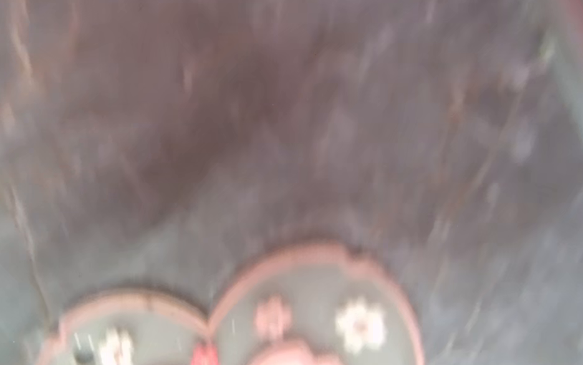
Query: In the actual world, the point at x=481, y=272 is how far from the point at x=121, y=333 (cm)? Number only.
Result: 11.2
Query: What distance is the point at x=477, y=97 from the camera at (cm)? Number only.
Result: 14.3
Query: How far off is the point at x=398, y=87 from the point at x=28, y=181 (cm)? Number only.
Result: 11.7
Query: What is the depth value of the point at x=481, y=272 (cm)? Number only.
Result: 14.4
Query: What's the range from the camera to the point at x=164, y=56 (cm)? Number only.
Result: 12.5
